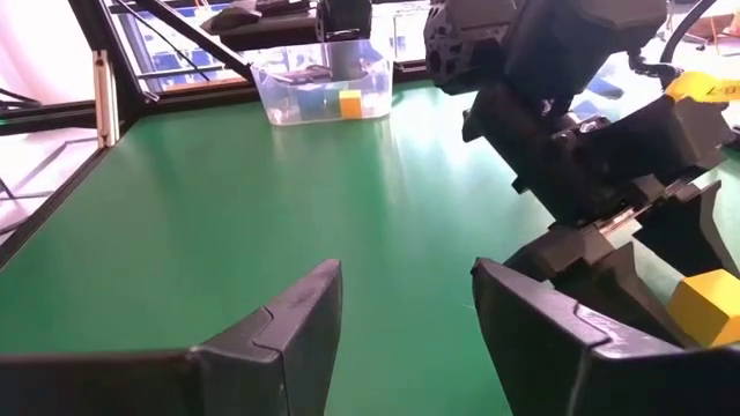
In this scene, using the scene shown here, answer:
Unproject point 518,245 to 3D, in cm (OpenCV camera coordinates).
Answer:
(11.5, 2.9, 31.1)

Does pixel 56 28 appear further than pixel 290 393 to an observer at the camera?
Yes

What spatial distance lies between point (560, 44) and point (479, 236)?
16.8 cm

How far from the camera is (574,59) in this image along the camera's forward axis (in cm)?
19.7

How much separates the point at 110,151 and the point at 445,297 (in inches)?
20.20

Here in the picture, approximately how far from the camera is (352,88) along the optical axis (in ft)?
1.753

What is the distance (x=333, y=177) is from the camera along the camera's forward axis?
16.72 inches

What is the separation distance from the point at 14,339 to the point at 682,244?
45.4 centimetres

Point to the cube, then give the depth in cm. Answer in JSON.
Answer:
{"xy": [708, 305], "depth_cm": 21.4}

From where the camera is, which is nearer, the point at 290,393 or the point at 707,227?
the point at 290,393

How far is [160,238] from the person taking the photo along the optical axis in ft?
1.145

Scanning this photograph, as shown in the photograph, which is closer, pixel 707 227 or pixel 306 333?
pixel 306 333

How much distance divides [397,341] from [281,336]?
0.629 feet

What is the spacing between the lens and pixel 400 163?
1.447 feet

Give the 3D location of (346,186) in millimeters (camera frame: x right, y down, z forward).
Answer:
(-34, -25, 406)

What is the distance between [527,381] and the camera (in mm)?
77

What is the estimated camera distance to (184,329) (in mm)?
260

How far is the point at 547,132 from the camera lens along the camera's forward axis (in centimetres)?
22.5
